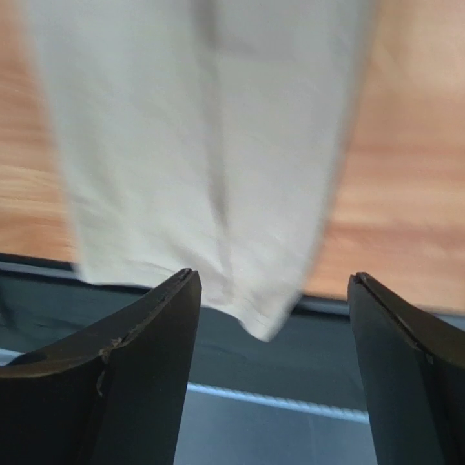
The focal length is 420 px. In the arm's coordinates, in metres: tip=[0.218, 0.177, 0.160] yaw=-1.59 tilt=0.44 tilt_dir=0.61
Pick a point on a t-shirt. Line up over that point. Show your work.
T-shirt: pixel (196, 145)
Where the gripper would land: (332, 151)
Offset right in the picture ≈ -0.094 m
Offset up in the picture ≈ -0.003 m
Picture right, in the arm's axes = (cos(yaw), sin(yaw)) = (cos(-1.59), sin(-1.59)) = (-0.019, -1.000)
Picture up, in the arm's axes = (-sin(yaw), cos(yaw)) = (1.000, -0.019)
Move = offset right * picture right + offset up * picture up = -0.094 * (-0.019, -1.000) + (-0.003) * (1.000, -0.019) = (-0.001, 0.094) m
New position = tip + move = (0.218, 0.177) + (-0.001, 0.094) = (0.217, 0.271) m
Length of the move = sqrt((-0.001)^2 + 0.094^2) = 0.094 m
Lined up already (within 0.02 m)? 0.094 >= 0.02, so no
